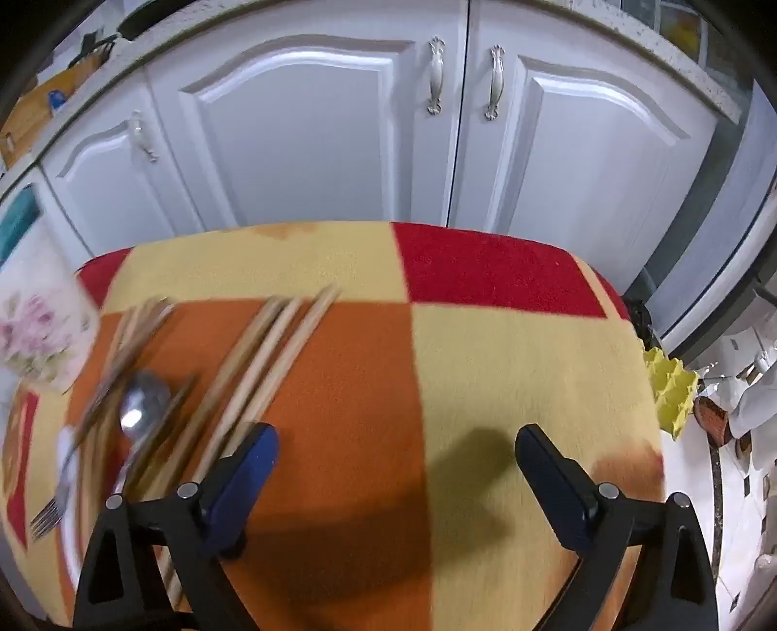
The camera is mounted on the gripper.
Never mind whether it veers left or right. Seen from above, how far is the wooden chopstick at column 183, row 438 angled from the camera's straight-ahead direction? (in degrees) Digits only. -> 31
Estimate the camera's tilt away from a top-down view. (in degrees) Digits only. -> 31
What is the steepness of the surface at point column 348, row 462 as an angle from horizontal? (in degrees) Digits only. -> 0
